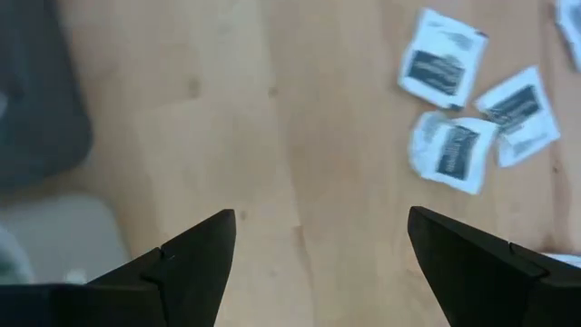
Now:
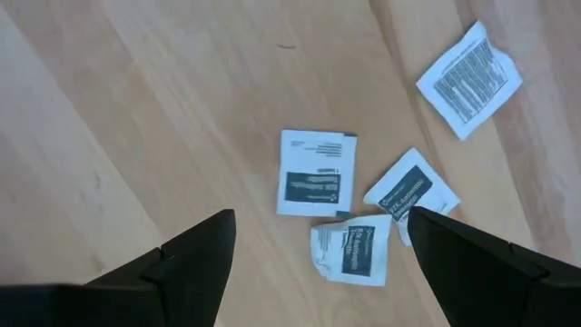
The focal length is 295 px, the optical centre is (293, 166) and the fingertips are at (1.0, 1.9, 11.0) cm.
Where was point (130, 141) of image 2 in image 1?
out of view
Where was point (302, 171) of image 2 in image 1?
[432, 51]
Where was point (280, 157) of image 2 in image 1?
[415, 34]
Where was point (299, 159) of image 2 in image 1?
[431, 40]
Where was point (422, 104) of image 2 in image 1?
[552, 27]
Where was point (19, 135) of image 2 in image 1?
out of view
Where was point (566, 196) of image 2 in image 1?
out of view
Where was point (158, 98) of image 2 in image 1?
out of view
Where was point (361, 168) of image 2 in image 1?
[483, 71]
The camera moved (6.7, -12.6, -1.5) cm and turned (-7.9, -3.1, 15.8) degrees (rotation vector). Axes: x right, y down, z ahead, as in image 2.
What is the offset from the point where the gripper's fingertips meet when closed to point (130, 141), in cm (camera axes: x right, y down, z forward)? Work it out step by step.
In image 1: out of view, so can't triangulate
Depth by eye ~ 17.8 cm
Right of the camera = (x - centre x) * depth / focal length = (130 - 293) * 17.8 / 295 = -9.8 cm
Down from the camera = (y - centre y) * depth / focal length = (141 - 166) * 17.8 / 295 = -1.5 cm
Offset = (right, down, depth) - fingertips = (-9.8, -1.5, 17.8) - (1.0, 1.9, 11.0) = (-10.8, -3.4, 6.8) cm
Between the fingers? no
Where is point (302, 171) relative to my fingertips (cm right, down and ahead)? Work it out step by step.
In image 1: (432, 51)
Lens distortion: small
With the camera's turn undone = (432, 51) rotated by (7.9, 3.1, -15.8) degrees = (417, -43)
Disparity in y = -43 - 171 = -214 px
Pixels from centre = -43 - 166 = -209 px
Depth = (focal length * move down - pixels from centre * move ahead) / disparity = (295 * (-12.6) - (-209) * (-1.5)) / (-214) = (-3717 - 313.5) / (-214) = -4030.5 / (-214) = 18.8 cm
Right of the camera = (x - centre x) * depth / focal length = (302 - 293) * 18.8 / 295 = 0.6 cm
Down from the camera = (y - centre y) * depth / focal length = (171 - 166) * 18.8 / 295 = 0.3 cm
Offset = (right, down, depth) - fingertips = (0.6, 0.3, 18.8) - (1.0, 1.9, 11.0) = (-0.4, -1.6, 7.8) cm
Between the fingers? no
